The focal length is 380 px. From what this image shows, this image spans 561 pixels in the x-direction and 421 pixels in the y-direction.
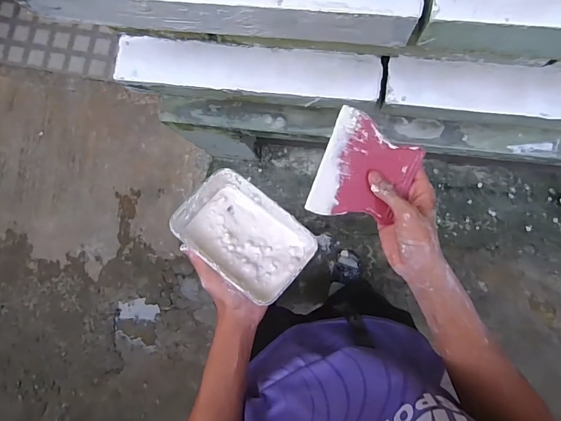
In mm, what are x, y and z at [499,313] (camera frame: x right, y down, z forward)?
(836, 391, 1439)

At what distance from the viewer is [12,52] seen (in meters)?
1.679

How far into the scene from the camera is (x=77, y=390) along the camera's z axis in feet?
5.067

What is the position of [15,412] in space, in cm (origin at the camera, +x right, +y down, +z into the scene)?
(-107.3, 81.7, 154.4)

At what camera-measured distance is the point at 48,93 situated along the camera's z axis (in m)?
1.668

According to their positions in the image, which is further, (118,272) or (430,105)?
(118,272)

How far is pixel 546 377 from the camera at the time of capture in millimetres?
1415

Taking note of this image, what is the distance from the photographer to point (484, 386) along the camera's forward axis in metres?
0.415

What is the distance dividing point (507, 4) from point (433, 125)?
0.549m

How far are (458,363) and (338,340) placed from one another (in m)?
0.167

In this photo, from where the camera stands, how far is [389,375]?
41.6 centimetres

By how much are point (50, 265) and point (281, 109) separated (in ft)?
4.110

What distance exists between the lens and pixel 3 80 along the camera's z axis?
1676mm

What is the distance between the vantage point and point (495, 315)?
1.443m

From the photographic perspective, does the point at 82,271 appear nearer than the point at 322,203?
No

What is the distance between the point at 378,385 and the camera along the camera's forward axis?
414mm

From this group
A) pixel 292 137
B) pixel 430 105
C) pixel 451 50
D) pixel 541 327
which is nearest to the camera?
pixel 451 50

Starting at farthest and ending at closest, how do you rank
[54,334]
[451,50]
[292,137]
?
[54,334] > [292,137] > [451,50]

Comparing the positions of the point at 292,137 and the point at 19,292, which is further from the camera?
the point at 19,292

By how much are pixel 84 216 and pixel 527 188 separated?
69.79 inches

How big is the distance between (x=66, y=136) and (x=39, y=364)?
96.2 centimetres

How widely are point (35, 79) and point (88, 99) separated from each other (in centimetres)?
26.4

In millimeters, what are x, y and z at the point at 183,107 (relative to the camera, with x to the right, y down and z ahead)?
(-266, -283, 1035)
